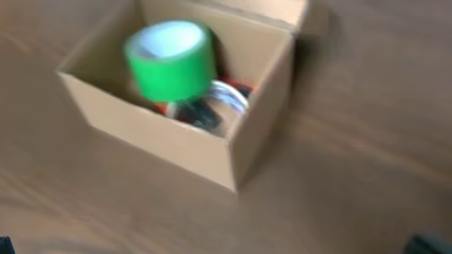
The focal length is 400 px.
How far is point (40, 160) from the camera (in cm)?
45.3
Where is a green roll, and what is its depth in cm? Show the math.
Location: (169, 53)
Edge pixels: (131, 67), (213, 56)
Size in pixels = sqrt((213 - 131)^2 + (67 - 56)^2) = 83 px
True size: about 8.4 cm
Distance from the camera = focal length * true size / size in pixels = 400 * 8.4 / 83 = 40.5 cm
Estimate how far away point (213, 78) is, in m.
0.434
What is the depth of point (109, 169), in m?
0.436
